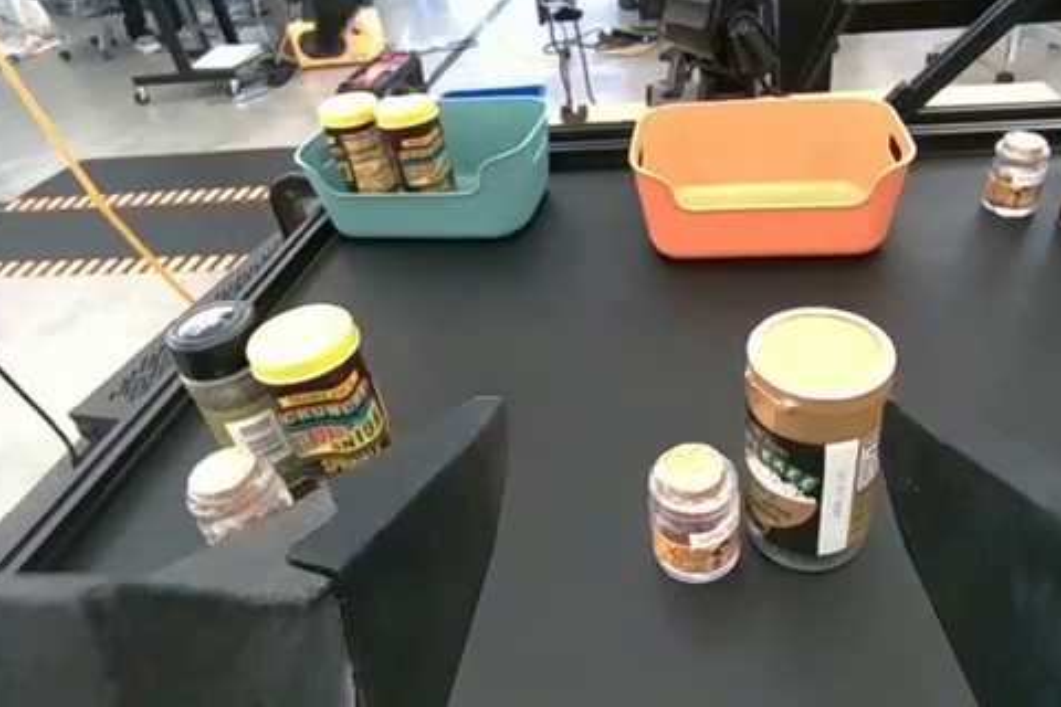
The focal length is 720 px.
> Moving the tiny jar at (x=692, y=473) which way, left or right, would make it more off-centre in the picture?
right
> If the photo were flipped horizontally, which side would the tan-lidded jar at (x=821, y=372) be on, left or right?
left
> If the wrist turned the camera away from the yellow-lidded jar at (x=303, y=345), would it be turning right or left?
right
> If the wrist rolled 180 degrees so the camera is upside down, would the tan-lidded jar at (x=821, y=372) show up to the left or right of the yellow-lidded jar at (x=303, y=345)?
left
